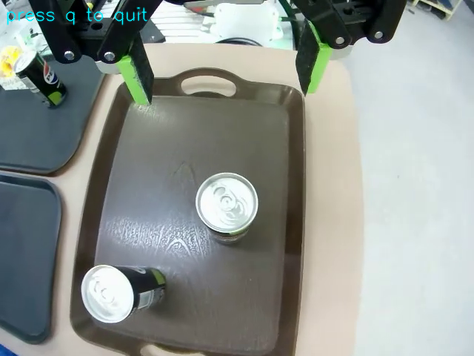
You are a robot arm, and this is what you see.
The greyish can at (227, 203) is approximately 5.3 cm in width.
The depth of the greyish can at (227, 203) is 22.5 cm.
